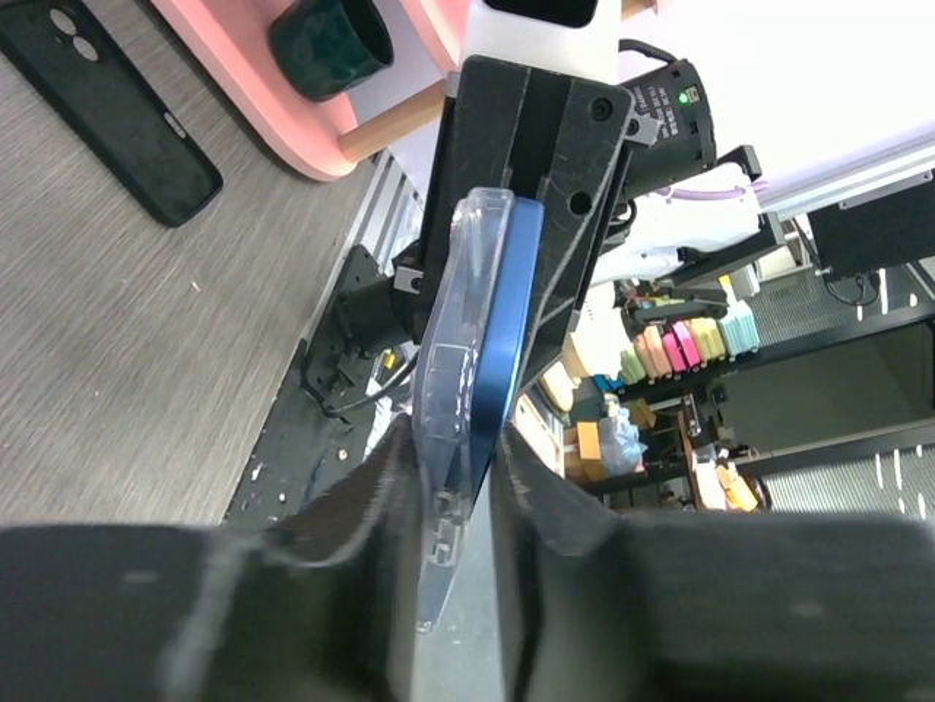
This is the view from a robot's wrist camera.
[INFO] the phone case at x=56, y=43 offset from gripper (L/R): Left 9.9 in.
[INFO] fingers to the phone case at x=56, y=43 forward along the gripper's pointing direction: 11.7 in.
